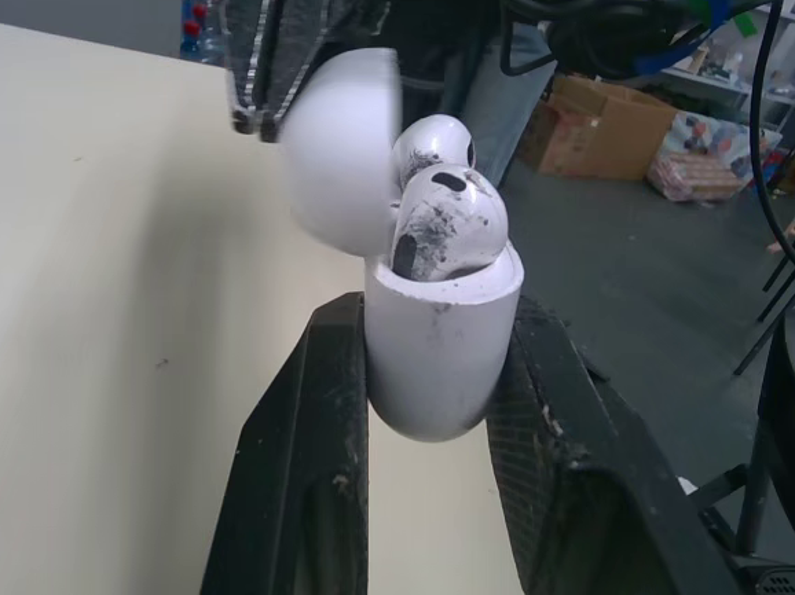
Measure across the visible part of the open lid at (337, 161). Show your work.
Physical size: about 2.7 cm
Edge pixels: (334, 246), (341, 54)
Size in pixels = sqrt((341 - 334)^2 + (246 - 54)^2) = 192 px
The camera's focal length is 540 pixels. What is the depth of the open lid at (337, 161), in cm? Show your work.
Depth = focal length * physical size / size in pixels = 540 * 2.7 / 192 = 7.6 cm
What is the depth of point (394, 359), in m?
0.069
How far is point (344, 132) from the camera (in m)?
0.073
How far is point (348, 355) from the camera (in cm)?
6.9
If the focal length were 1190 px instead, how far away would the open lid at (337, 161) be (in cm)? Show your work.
Depth = focal length * physical size / size in pixels = 1190 * 2.7 / 192 = 16.7 cm
